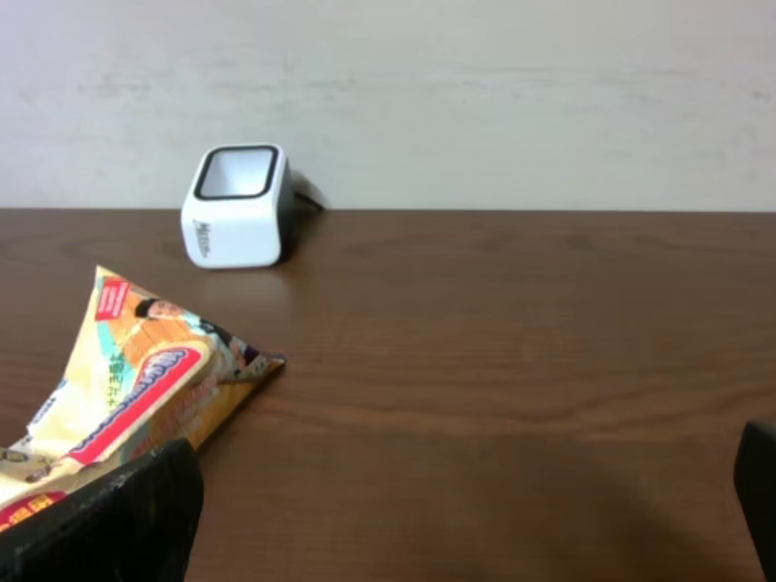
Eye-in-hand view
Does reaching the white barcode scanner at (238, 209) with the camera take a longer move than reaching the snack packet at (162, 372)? yes
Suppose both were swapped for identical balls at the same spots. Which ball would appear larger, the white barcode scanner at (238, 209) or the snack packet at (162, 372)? the snack packet
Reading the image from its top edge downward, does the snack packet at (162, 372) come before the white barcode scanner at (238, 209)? no
